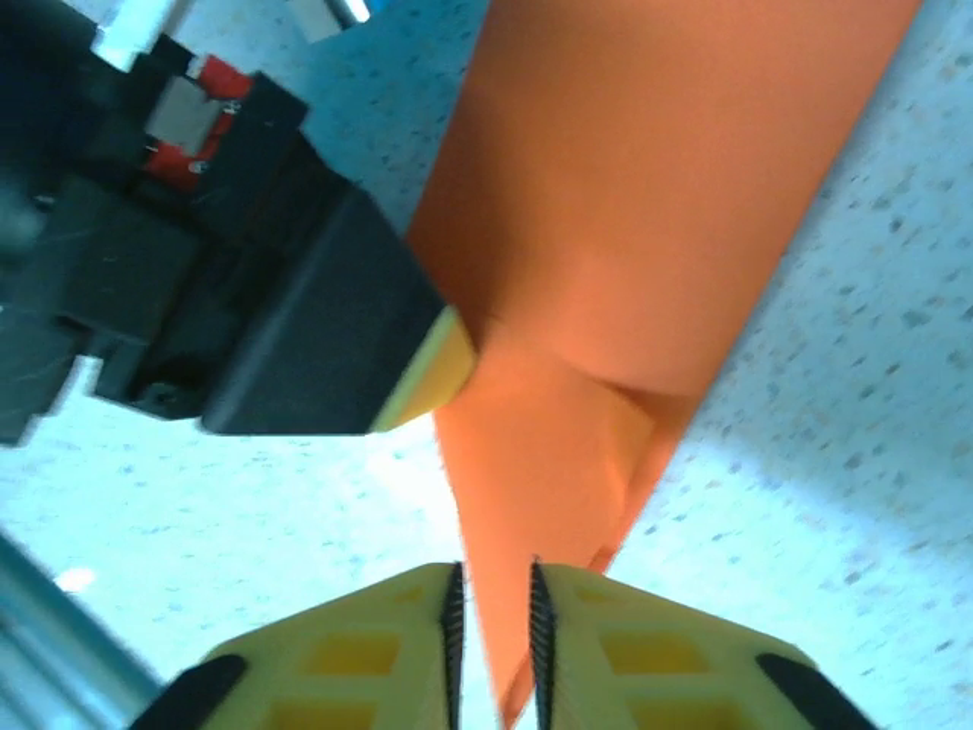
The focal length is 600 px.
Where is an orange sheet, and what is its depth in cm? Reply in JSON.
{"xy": [640, 148], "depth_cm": 15.2}
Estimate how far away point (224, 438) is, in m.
0.215
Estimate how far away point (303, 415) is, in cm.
12.8
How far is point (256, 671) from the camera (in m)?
0.060
